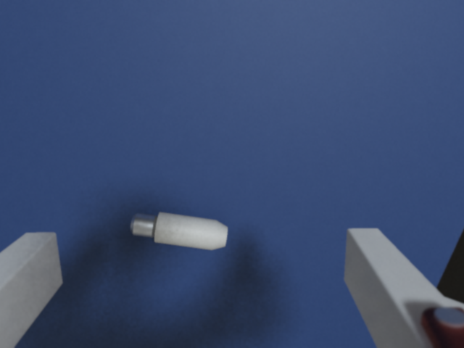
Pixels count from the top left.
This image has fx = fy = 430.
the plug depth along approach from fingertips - 11 cm.
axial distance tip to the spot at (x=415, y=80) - 13 cm.
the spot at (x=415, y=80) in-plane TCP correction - Right 10 cm, up 4 cm.
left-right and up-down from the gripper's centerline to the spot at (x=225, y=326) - Right 0 cm, down 11 cm.
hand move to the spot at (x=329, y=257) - Right 6 cm, down 7 cm, forward 13 cm.
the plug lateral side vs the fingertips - Left.
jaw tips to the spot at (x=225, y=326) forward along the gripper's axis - 13 cm.
